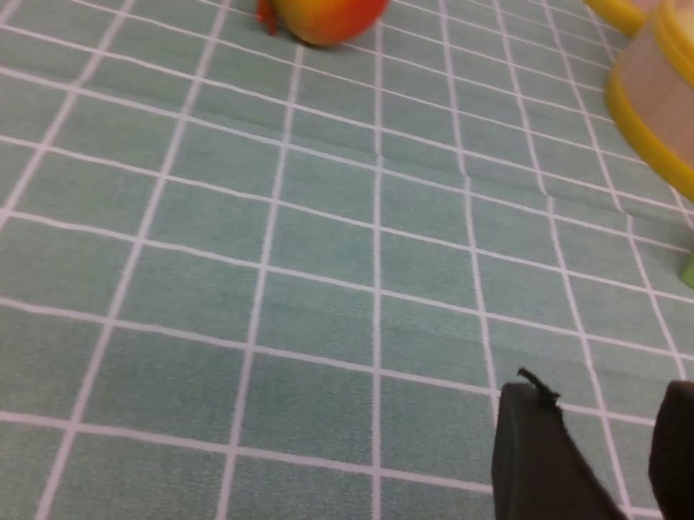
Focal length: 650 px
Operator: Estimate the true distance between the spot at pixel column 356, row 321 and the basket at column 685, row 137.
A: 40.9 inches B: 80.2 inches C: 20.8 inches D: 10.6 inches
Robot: D
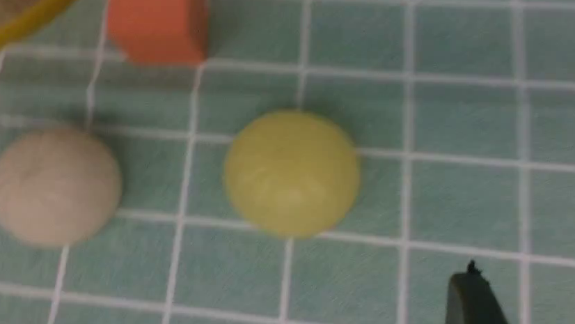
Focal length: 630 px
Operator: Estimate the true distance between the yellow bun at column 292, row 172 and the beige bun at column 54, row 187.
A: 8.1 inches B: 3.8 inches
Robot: B
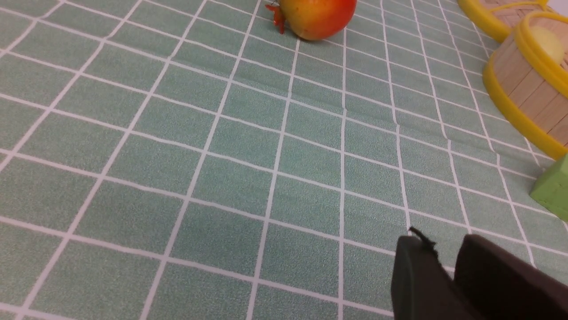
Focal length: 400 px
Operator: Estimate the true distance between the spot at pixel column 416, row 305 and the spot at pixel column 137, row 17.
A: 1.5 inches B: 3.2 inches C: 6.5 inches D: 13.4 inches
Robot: D
